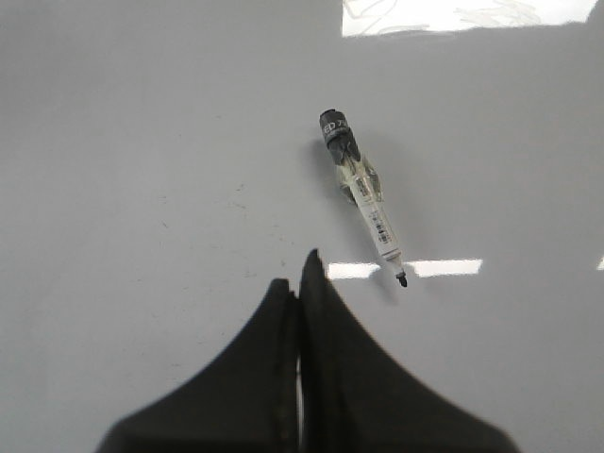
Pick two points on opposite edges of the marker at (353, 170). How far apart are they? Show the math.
Real size ≈ 11.9 cm
Opposite edges: (321, 113), (401, 256)
Size in the image = √((401 - 321)² + (256 - 113)²) = 164 px
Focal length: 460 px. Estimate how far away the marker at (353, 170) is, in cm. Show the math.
Distance = focal length × real size / size in the image = 460 × 11.9 / 164 = 33.4 cm
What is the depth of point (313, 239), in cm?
34.3
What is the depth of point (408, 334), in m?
0.33
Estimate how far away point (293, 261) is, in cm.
34.0
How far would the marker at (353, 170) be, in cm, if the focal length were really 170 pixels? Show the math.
Distance = focal length × real size / size in the image = 170 × 11.9 / 164 = 12.3 cm
